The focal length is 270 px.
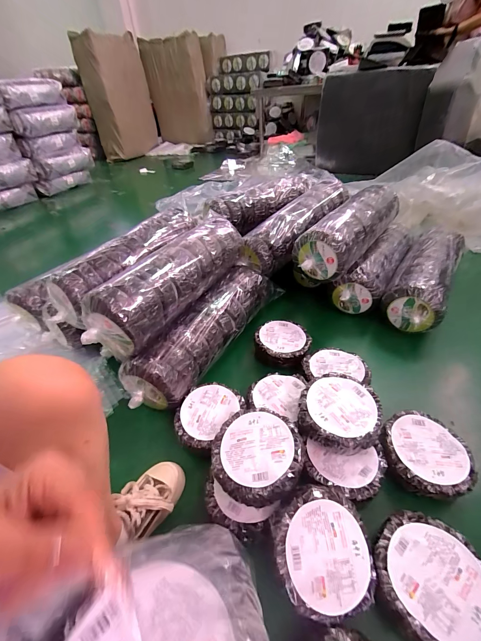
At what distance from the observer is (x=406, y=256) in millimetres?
1145

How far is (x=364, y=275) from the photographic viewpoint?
975 millimetres

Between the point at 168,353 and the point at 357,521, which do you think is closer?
the point at 357,521

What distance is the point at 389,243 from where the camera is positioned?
117.0 centimetres

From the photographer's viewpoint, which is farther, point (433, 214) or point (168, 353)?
point (433, 214)

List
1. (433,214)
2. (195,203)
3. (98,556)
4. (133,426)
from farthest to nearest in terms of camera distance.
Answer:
(195,203)
(433,214)
(133,426)
(98,556)

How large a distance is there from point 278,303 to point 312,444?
0.659 metres

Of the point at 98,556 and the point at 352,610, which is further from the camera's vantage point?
the point at 352,610

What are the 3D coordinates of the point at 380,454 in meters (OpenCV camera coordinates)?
(0.318, 0.305, 0.622)

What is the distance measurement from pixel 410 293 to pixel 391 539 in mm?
702

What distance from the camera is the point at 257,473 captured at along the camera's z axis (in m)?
0.529

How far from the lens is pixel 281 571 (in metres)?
0.444

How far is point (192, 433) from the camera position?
67.3 centimetres

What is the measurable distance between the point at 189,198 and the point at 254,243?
4.008 feet

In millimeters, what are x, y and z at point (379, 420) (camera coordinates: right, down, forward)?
(310, 223, 608)

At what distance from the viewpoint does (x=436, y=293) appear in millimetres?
876

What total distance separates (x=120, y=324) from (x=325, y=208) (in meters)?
0.988

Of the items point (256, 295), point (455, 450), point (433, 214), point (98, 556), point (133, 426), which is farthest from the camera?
point (433, 214)

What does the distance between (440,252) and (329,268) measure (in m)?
0.512

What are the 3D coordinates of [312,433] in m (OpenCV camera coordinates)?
(0.161, 0.253, 0.613)

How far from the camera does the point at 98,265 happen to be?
846mm

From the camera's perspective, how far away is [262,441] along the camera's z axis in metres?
0.573

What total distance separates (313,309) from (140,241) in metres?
0.725
